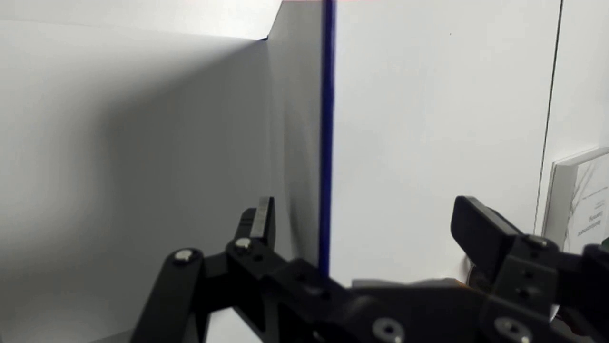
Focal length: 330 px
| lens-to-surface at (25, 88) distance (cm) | 22.6 |
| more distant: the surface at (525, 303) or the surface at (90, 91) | surface at (90, 91) |
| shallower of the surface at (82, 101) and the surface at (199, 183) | surface at (82, 101) |
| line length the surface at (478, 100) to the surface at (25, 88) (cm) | 50.4 |
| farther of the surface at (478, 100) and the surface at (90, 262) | surface at (478, 100) |
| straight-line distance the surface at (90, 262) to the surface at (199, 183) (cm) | 10.5 |
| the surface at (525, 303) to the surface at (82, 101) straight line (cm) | 28.3 |
